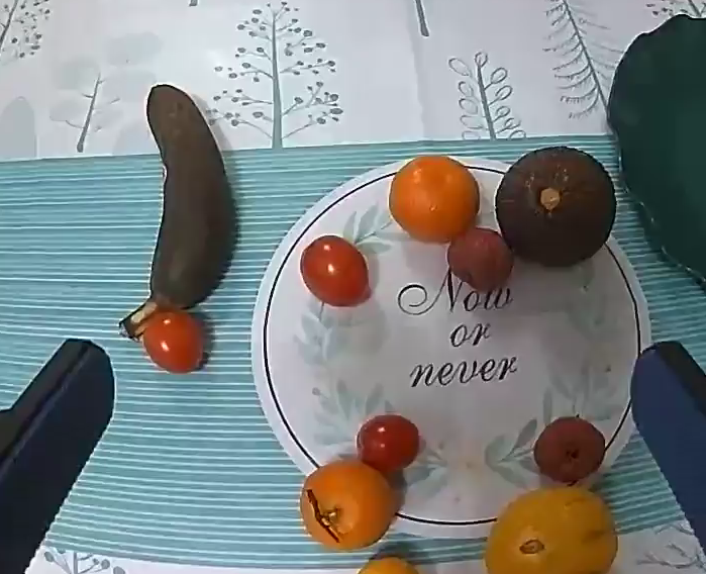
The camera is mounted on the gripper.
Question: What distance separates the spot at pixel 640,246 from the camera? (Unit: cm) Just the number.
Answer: 31.8

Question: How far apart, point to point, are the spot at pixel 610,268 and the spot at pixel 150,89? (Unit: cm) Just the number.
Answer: 28.3

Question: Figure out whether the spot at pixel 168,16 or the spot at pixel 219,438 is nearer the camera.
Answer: spot at pixel 219,438

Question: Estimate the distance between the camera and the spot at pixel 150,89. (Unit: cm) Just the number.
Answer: 34.4

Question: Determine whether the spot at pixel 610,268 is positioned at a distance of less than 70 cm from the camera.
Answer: yes

